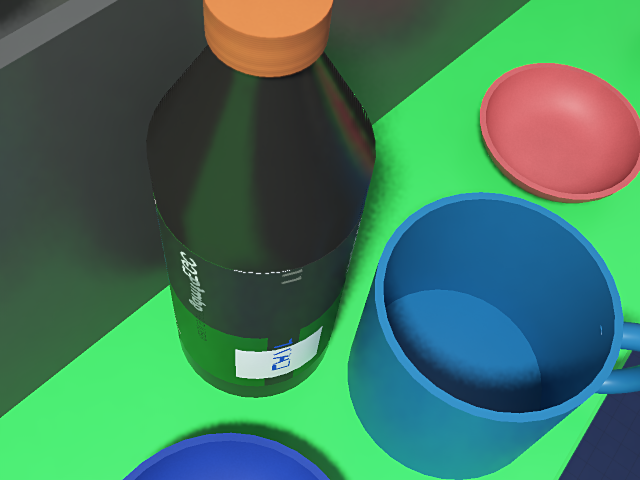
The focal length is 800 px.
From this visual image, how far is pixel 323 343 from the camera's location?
32.0cm

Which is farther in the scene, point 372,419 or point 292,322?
point 372,419

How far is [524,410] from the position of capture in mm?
338

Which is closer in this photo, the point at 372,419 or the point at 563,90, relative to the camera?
the point at 372,419

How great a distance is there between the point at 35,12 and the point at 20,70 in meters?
0.248

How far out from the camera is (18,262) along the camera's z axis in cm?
25.7

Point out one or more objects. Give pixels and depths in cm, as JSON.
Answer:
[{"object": "bottle", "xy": [259, 193], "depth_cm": 20.9}]

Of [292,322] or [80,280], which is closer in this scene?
[292,322]

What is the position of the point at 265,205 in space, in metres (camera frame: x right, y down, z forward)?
(-0.014, -0.009, 0.211)

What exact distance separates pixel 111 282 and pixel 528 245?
0.164 meters

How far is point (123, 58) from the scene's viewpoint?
0.227 m

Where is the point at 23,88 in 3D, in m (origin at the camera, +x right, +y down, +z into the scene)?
(-0.076, -0.039, 0.205)

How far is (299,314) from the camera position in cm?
26.8

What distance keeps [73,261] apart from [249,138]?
0.365 ft

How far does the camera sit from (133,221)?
294 millimetres

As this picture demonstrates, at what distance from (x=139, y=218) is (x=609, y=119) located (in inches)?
9.77

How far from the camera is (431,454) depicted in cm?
30.1

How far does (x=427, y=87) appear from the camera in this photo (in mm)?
425
